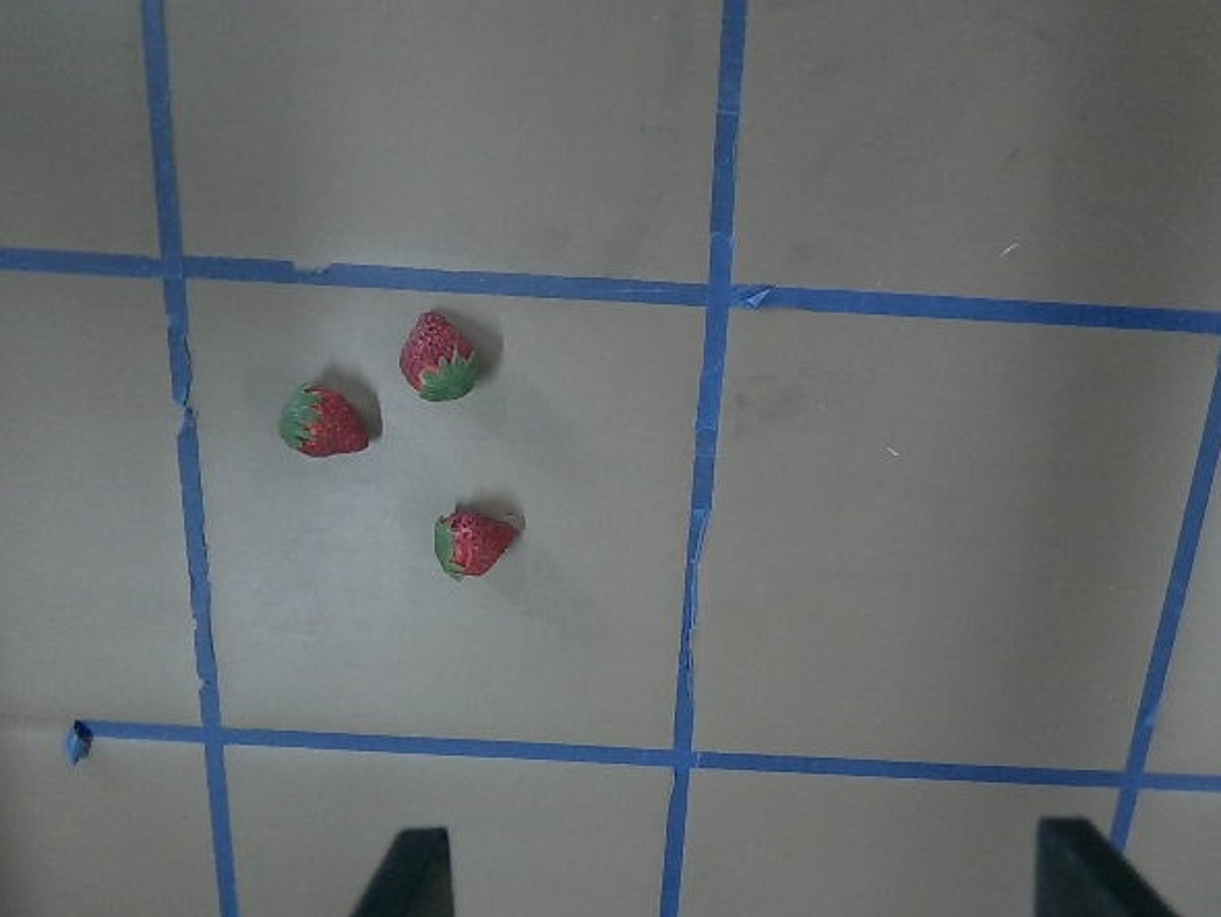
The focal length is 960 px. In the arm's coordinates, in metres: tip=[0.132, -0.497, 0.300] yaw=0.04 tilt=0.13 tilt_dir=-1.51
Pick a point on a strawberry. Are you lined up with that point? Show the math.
Strawberry: at (439, 363)
Where the gripper would land: (694, 474)
Gap right in the picture ≈ -0.108 m
Gap up in the picture ≈ 0.057 m
Picture right, in the arm's axes = (cos(yaw), sin(yaw)) = (cos(0.04), sin(0.04)) = (0.999, 0.040)
Picture up, in the arm's axes = (-sin(yaw), cos(yaw)) = (-0.040, 0.999)
Move = gap right × picture right + gap up × picture up = -0.108 × (0.999, 0.040) + 0.057 × (-0.040, 0.999) = (-0.110, 0.053) m
Target = tip + move = (0.132, -0.497) + (-0.110, 0.053) = (0.022, -0.444) m
Distance to move = √((-0.110)² + 0.053²) = 0.122 m
Lined up (within 0.02 m)? 0.122 ≥ 0.02, so no
